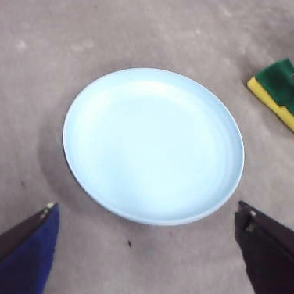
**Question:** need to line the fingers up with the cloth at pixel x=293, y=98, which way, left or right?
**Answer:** Right

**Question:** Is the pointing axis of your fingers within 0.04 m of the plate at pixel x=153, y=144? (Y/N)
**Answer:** N

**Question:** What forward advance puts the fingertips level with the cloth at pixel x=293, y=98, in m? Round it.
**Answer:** Roughly 0.33 m

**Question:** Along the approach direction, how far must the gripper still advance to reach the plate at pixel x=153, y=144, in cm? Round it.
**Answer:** Roughly 27 cm

